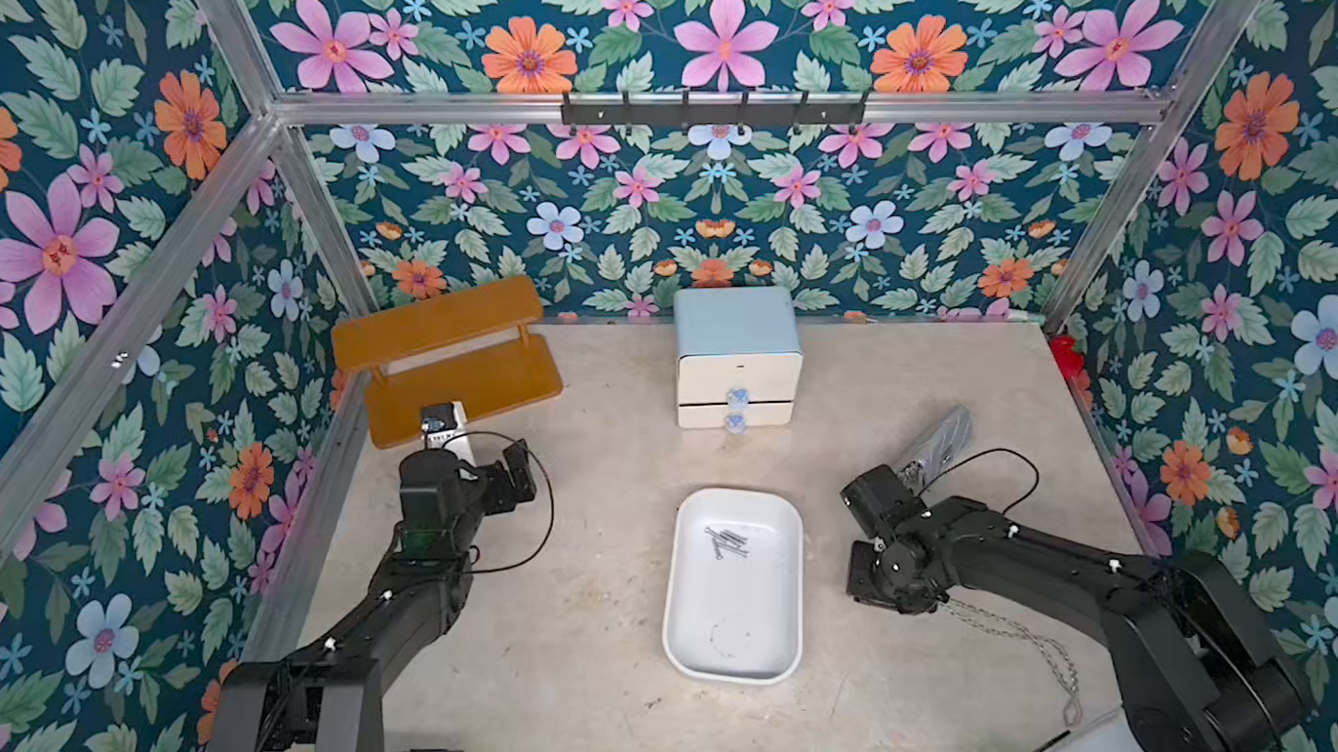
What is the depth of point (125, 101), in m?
0.730
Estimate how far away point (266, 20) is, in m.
0.876
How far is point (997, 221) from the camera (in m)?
1.114
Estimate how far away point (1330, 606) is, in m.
0.754
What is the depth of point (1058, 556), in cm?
55.2
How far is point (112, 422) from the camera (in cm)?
72.0
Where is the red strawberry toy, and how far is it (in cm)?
(1070, 361), 118.2 cm
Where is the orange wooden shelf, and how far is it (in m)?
(525, 371), 1.161 m
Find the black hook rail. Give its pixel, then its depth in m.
(626, 112), 0.933 m
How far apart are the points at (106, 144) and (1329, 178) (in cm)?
124.9
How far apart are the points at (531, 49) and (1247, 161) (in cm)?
88.2
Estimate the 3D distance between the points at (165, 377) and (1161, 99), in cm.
126.1
